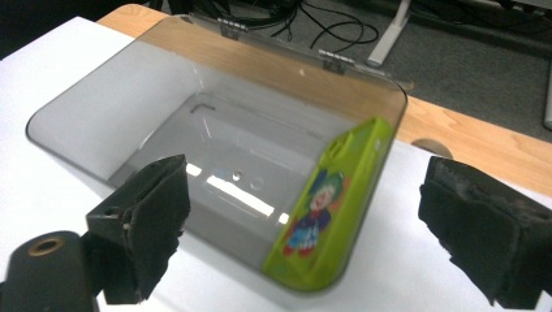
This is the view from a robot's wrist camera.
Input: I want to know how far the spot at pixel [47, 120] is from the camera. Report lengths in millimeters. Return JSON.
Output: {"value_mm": 201}
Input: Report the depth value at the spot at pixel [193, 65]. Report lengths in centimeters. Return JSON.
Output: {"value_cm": 32.4}
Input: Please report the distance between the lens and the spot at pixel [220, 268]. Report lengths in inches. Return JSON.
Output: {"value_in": 9.1}
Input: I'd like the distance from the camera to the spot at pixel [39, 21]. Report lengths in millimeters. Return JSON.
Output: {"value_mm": 863}
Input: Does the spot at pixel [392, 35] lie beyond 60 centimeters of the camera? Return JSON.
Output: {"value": true}
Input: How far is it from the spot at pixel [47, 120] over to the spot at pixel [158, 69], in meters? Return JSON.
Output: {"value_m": 0.111}
